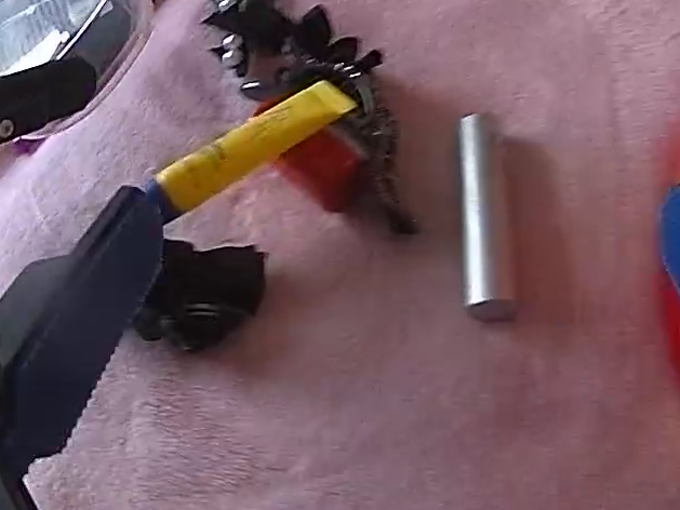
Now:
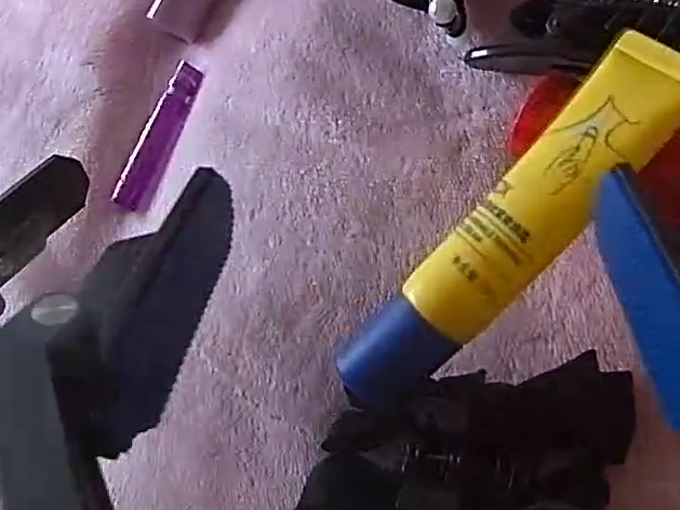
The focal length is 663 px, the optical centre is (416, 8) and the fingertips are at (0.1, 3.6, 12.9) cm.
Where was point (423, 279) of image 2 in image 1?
[168, 172]
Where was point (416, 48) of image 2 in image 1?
[218, 82]
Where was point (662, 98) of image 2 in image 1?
[315, 111]
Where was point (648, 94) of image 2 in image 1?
[309, 108]
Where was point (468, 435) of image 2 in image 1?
[166, 273]
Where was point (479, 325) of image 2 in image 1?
[191, 204]
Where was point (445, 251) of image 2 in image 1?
[184, 158]
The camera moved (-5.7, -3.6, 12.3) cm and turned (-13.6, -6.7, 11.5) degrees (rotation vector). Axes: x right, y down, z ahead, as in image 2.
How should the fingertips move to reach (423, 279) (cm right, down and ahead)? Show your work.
In image 1: (168, 172)
Lens distortion: large, but it has little effect on this depth
Without the rotation = (168, 172) rotated by (13.6, 6.7, -11.5) degrees = (279, 45)
Parallax in y = 45 - 279 = -234 px
Pixels from centre = 45 - 8 = 37 px
Depth = (focal length * move down - pixels from centre * move ahead) / parallax = (663 * (-3.6) - 37 * 12.3) / (-234) = (-2386.8 - 455.1) / (-234) = -2841.9 / (-234) = 12.1 cm
Right of the camera ≈ 0.1 cm
Down from the camera ≈ 5.3 cm
From the fingertips = (right, down, depth) - fingertips = (0.1, 5.3, 12.1) - (0.1, 3.6, 12.9) = (0.0, 1.7, -0.8) cm
Between the fingers? maybe
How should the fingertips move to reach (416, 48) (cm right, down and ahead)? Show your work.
In image 1: (218, 82)
Lens distortion: too large to triangulate
Estimated depth ≈ 19.6 cm
Right of the camera = (x - centre x) * depth / focal length = (416 - 416) * 19.6 / 663 = 0.0 cm
Down from the camera = (y - centre y) * depth / focal length = (48 - 8) * 19.6 / 663 = 1.2 cm
From the fingertips = (right, down, depth) - fingertips = (0.0, 1.2, 19.6) - (0.1, 3.6, 12.9) = (-0.1, -2.4, 6.7) cm
Between the fingers? no
